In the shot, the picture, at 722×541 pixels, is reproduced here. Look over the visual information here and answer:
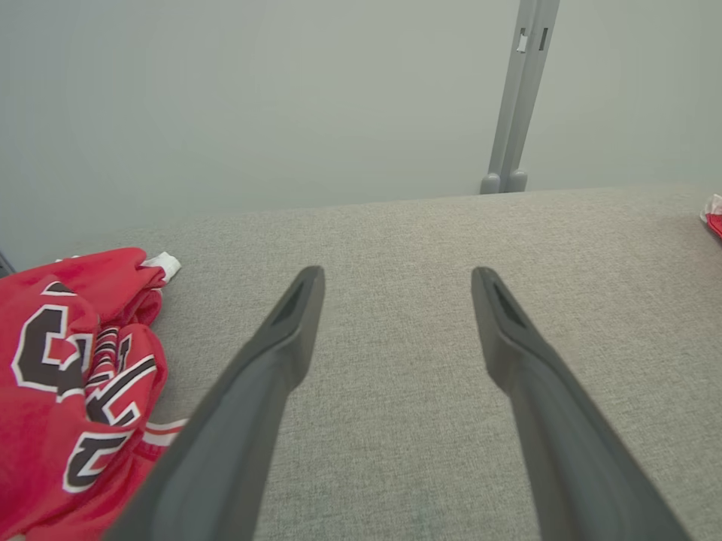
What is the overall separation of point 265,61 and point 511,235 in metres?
0.465

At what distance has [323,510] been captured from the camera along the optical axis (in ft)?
0.587

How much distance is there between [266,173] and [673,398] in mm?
646

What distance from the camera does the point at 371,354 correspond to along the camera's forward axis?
242 millimetres

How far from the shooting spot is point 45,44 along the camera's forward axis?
511mm

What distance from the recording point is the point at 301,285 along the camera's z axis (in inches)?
3.81

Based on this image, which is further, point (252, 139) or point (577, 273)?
point (252, 139)

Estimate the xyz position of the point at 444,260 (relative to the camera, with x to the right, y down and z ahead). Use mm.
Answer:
(72, -9, 312)

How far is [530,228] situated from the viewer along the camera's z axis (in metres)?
0.348

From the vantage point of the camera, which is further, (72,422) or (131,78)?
(131,78)

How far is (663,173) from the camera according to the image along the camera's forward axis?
0.771 meters

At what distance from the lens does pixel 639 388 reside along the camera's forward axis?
213 mm

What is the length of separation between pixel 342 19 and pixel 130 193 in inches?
18.58

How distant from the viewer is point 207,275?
0.312m

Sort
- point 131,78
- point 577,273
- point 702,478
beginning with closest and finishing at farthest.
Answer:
point 702,478, point 577,273, point 131,78

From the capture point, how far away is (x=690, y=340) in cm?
23.6

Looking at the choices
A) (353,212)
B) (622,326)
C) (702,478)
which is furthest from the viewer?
(353,212)

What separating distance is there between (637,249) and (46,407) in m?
0.432

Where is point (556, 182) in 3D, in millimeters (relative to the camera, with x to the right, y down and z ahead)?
(426, -193, 762)

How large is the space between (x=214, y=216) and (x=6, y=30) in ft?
1.444

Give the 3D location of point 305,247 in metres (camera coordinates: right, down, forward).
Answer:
(-0.050, -0.021, 0.336)

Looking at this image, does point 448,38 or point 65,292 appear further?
point 448,38

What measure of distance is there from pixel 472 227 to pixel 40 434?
1.099 ft
